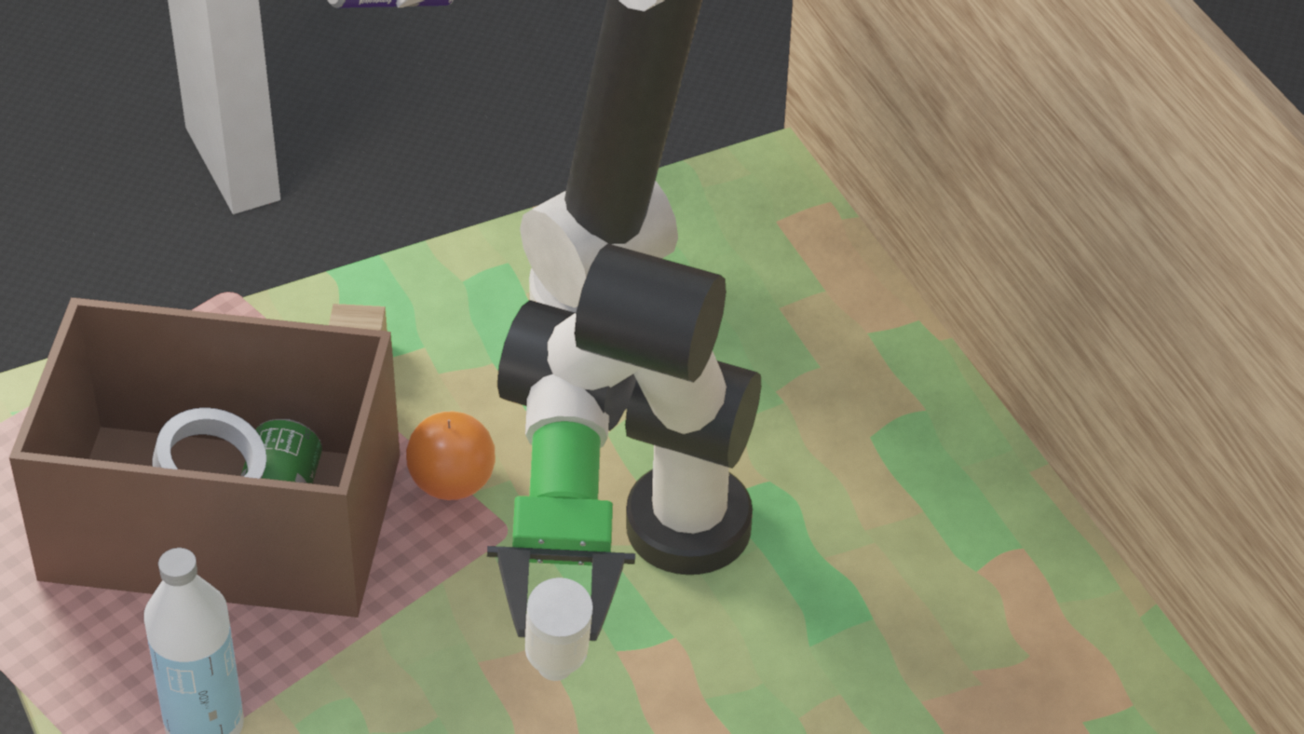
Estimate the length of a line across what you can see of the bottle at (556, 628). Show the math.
Real size ≈ 4.9 cm
Edge pixels: (526, 627), (589, 631)
Size in pixels = √((589 − 526)² + (631 − 627)²) = 63 px
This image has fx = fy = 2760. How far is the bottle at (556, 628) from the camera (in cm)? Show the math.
Depth = focal length × real size ÷ size in pixels = 2760 × 4.9 ÷ 63 = 214.7 cm
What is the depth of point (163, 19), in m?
4.51
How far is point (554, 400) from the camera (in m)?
2.30
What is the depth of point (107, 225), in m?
4.17
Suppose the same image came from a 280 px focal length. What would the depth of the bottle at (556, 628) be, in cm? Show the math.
Depth = focal length × real size ÷ size in pixels = 280 × 4.9 ÷ 63 = 21.8 cm
